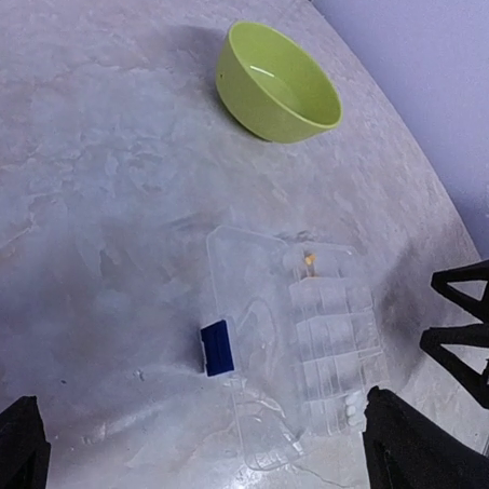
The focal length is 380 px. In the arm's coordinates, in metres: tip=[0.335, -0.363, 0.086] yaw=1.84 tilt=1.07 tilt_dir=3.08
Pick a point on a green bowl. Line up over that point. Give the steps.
Green bowl: pixel (271, 79)
Spot straight below the gripper: (115, 422)
Offset right in the picture ≈ 0.109 m
Offset up in the picture ≈ 0.273 m
Picture right, in the arm's axes = (cos(yaw), sin(yaw)) = (cos(1.84), sin(1.84)) = (-0.266, 0.964)
Picture up, in the arm's axes = (-sin(yaw), cos(yaw)) = (-0.964, -0.266)
Move = offset right × picture right + offset up × picture up = 0.109 × (-0.266, 0.964) + 0.273 × (-0.964, -0.266) = (-0.292, 0.032) m
New position = tip + move = (0.335, -0.363) + (-0.292, 0.032) = (0.043, -0.331) m
Length of the move = √((-0.292)² + 0.032²) = 0.294 m
Lined up to begin with (within 0.02 m)? 0.294 ≥ 0.02, so no
